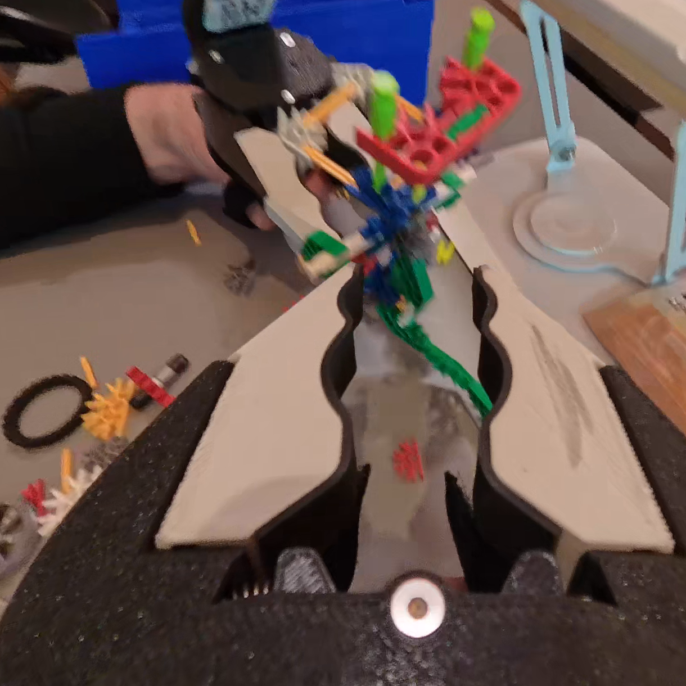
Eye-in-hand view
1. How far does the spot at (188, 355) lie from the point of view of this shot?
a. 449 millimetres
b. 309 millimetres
b.
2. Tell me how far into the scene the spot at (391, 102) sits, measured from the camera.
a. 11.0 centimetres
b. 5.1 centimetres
a.
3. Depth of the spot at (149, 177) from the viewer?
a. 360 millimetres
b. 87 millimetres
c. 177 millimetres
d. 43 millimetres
a.
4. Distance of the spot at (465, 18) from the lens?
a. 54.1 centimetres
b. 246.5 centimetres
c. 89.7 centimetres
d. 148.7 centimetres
a.
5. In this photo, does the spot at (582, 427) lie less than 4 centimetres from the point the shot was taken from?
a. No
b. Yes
a.
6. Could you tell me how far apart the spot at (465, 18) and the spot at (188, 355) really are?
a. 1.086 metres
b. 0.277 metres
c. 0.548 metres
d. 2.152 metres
c.
